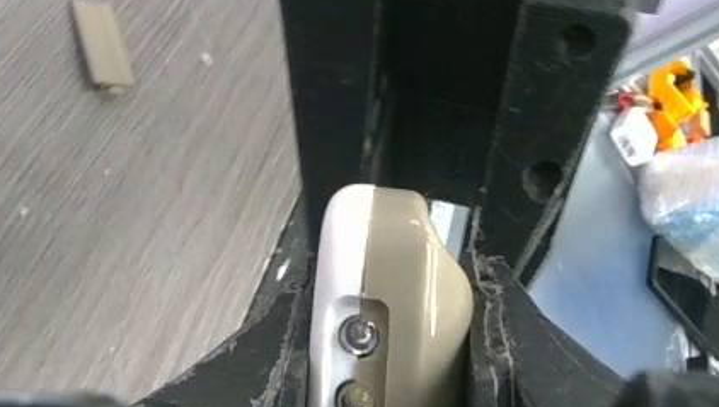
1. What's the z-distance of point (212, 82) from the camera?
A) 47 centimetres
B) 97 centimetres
A
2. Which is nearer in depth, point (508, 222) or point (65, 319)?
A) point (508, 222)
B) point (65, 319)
A
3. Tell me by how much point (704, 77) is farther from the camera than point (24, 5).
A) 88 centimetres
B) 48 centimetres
A
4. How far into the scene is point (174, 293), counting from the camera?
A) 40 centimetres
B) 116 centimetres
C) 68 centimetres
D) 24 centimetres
A
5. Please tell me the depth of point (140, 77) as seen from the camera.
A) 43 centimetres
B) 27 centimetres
A
